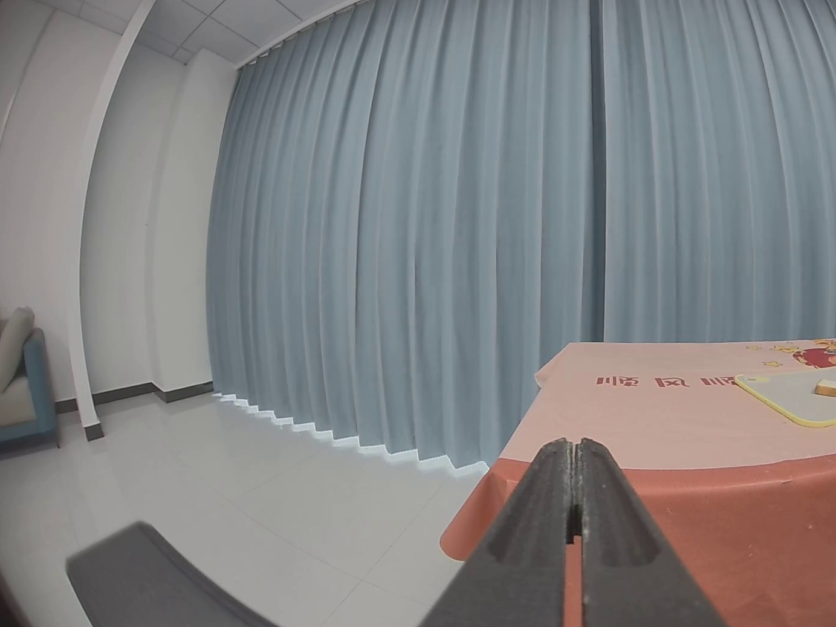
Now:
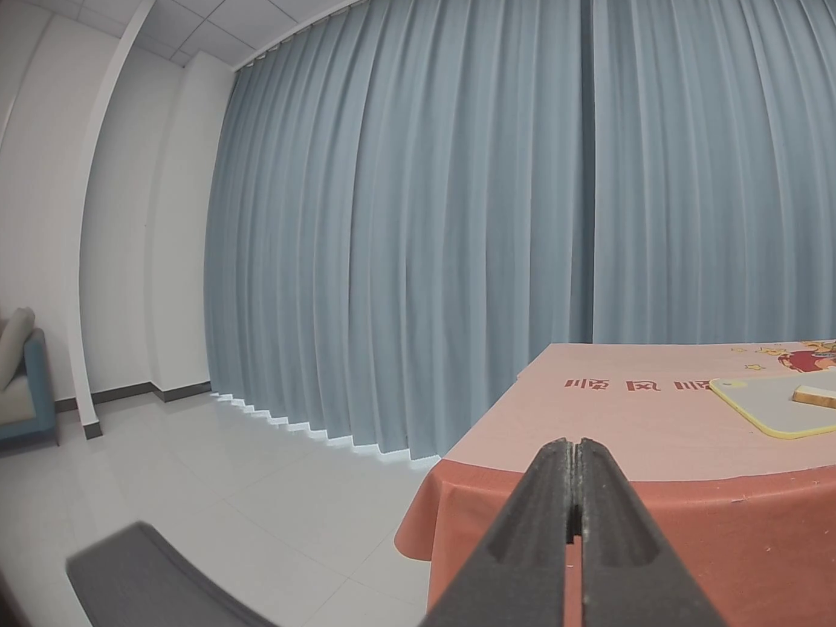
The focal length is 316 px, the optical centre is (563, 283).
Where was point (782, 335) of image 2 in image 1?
[789, 333]
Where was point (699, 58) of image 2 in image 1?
[707, 61]
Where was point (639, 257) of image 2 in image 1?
[649, 258]
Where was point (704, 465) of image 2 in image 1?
[748, 452]
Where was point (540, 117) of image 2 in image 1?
[550, 118]
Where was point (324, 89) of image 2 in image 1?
[330, 87]
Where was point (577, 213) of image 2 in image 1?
[588, 214]
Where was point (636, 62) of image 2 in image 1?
[645, 64]
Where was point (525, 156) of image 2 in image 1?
[536, 156]
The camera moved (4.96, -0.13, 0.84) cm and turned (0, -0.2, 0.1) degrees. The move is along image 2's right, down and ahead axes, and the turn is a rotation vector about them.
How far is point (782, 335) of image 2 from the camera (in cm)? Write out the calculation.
In image 1: (789, 333)
Lens distortion: too large to triangulate
Depth ≈ 117.1 cm
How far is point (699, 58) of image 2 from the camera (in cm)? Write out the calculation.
In image 1: (707, 61)
Lens distortion: too large to triangulate
Depth ≈ 123.5 cm
